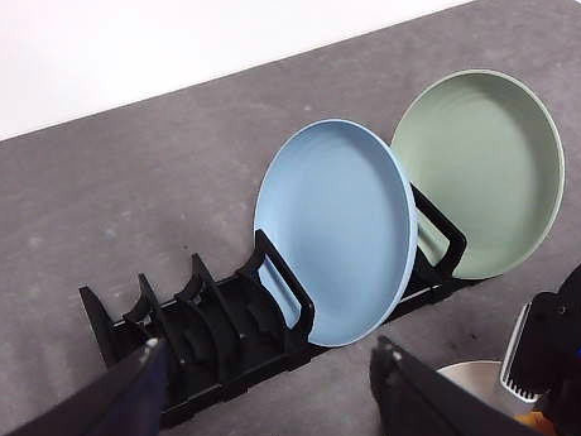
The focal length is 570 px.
3D distance between the plate rack seen at (x=198, y=343) and the surface at (x=262, y=30): 51.6 centimetres.
estimated depth of the surface at (x=99, y=13): 71.5 centimetres.
distance from camera to the plate rack seen at (x=198, y=343): 52.7 centimetres.
further back: the surface at (x=13, y=27) or the surface at (x=510, y=205): The surface at (x=13, y=27).
depth excess of the surface at (x=262, y=30) over the surface at (x=425, y=116): 25.7 centimetres.
the surface at (x=342, y=30) observed depth: 93.9 centimetres.
camera range to the surface at (x=83, y=161): 73.1 centimetres.
